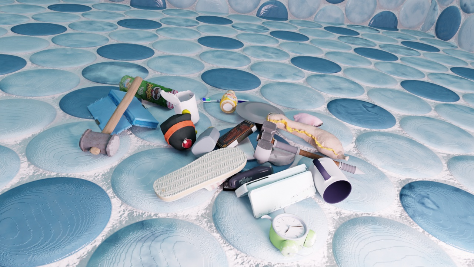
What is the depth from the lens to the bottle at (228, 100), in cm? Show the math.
Edges: (228, 90), (228, 113)
Actual size across the view ~ 8.6 cm
Size in the image = 113 - 90 = 23 px
Focal length ~ 340 px
Depth = focal length * actual size / size in the image = 340 * 8.6 / 23 = 127.1 cm
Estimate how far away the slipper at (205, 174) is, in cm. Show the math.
Edges: (156, 195), (245, 154)
Actual size across the view ~ 25.2 cm
Size in the image = sqrt((245 - 156)**2 + (195 - 154)**2) = 98 px
Depth = focal length * actual size / size in the image = 340 * 25.2 / 98 = 87.4 cm
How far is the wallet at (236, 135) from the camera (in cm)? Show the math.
Edges: (218, 147), (253, 123)
Actual size across the view ~ 13.1 cm
Size in the image = sqrt((253 - 218)**2 + (147 - 123)**2) = 42 px
Depth = focal length * actual size / size in the image = 340 * 13.1 / 42 = 106.0 cm
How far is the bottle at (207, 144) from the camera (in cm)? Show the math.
Edges: (192, 153), (218, 131)
Actual size across the view ~ 10.0 cm
Size in the image = sqrt((218 - 192)**2 + (153 - 131)**2) = 34 px
Depth = focal length * actual size / size in the image = 340 * 10.0 / 34 = 100.0 cm
